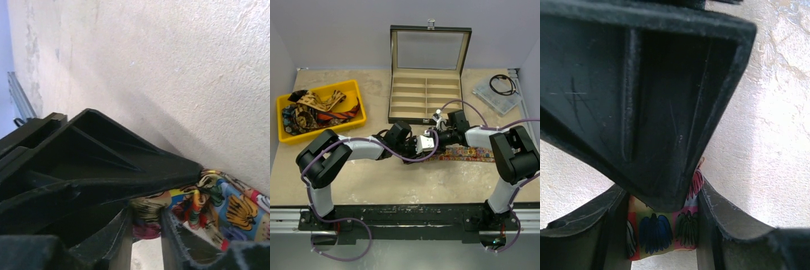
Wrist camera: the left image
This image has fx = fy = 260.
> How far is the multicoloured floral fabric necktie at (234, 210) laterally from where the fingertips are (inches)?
Close to 1.9 in right.
